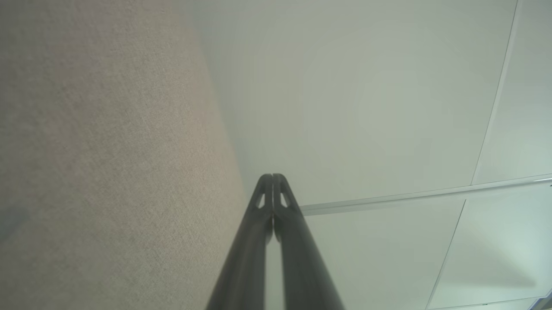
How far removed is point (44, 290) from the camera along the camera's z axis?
0.106 m

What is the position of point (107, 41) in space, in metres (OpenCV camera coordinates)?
(-0.135, -0.091, 0.167)

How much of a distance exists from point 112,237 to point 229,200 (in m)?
0.220

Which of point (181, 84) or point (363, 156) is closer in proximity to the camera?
point (181, 84)

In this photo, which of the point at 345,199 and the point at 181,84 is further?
the point at 345,199

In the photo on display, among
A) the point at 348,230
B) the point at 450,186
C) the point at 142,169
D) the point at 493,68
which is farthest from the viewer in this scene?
the point at 348,230

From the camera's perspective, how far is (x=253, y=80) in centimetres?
67.8

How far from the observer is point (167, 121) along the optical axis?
22.7 cm

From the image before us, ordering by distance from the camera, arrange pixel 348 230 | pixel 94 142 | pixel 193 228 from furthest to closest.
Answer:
pixel 348 230 → pixel 193 228 → pixel 94 142

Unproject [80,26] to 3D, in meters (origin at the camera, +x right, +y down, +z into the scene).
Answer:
(-0.139, -0.092, 0.146)

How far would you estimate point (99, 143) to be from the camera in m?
0.148

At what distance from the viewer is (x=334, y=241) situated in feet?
3.245

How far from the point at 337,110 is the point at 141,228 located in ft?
2.125

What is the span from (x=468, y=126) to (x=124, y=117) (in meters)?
0.932

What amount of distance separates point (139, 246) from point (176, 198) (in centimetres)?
6.0

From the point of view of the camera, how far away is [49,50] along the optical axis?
124 millimetres

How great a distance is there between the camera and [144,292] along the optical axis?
0.167 m

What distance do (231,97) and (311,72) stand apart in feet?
0.929

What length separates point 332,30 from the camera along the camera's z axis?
60.4cm

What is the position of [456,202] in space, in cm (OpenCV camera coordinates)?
(71.8, 18.8, 81.2)

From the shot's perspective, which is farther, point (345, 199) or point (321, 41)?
point (345, 199)

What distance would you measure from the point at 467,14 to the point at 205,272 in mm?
872

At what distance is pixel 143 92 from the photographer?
0.652 feet
